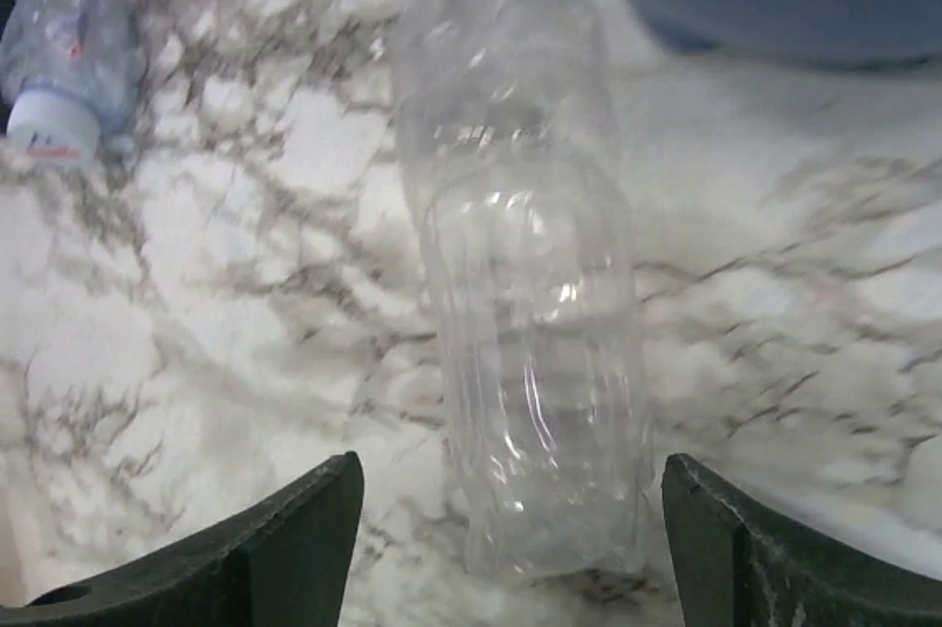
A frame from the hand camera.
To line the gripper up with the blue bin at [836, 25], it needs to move seven centimetres to the right.
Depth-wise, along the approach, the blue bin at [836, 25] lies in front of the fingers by seven centimetres.
